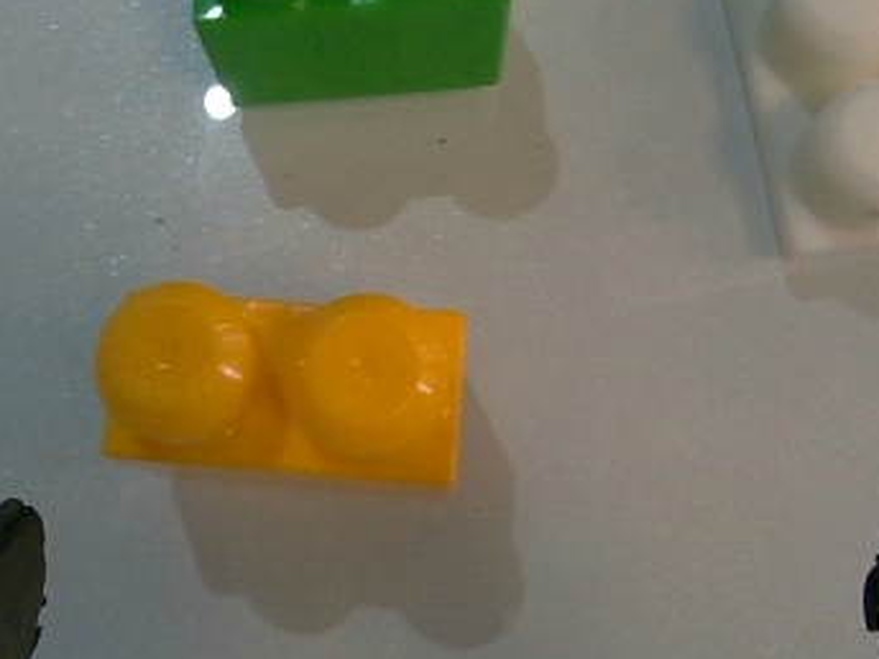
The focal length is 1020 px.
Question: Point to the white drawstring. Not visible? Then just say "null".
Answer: null

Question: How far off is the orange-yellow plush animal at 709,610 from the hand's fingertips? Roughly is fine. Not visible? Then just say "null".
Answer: null

